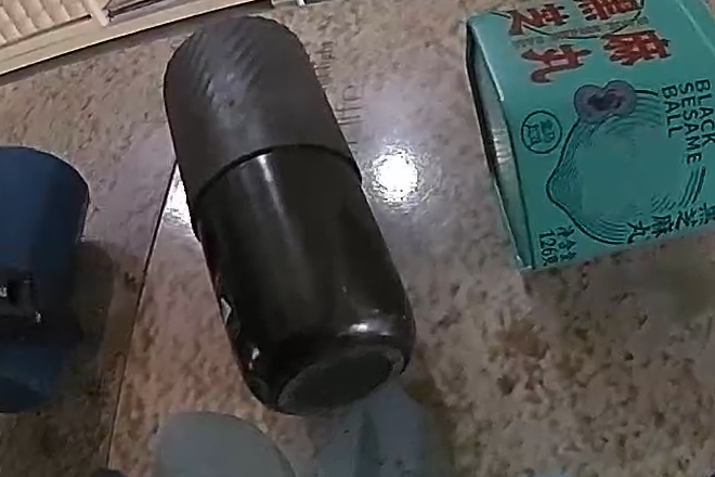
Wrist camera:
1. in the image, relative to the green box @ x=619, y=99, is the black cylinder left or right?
left
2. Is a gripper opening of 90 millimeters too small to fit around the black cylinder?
no
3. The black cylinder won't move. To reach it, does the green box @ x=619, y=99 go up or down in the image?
down
